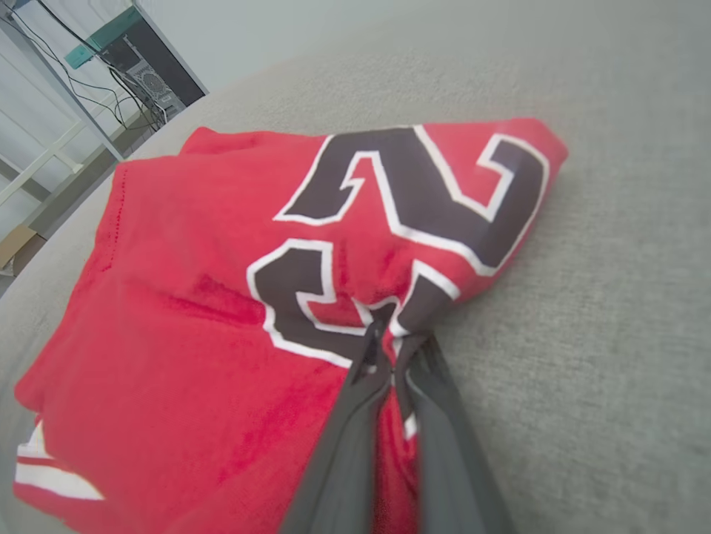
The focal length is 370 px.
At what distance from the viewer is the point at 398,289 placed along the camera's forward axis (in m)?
0.094

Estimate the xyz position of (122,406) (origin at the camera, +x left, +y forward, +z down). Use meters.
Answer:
(0.079, 0.128, 0.048)

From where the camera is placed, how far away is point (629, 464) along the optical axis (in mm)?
64

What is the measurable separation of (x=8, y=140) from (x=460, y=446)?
2476mm

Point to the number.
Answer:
[394,223]

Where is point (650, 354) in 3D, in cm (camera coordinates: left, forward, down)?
(-6.5, 7.2, 1.9)

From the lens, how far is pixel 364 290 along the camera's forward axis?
0.330 ft

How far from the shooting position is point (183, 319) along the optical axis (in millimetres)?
138

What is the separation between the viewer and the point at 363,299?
10.1cm

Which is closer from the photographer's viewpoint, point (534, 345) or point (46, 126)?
point (534, 345)

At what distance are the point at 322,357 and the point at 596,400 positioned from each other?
0.232 feet

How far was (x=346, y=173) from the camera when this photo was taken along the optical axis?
12.0 cm

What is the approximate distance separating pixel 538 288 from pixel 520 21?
0.577 ft

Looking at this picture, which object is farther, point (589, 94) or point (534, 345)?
point (589, 94)

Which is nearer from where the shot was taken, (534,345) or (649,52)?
(534,345)

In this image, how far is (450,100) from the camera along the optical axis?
175mm

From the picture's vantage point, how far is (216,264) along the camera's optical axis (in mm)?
133
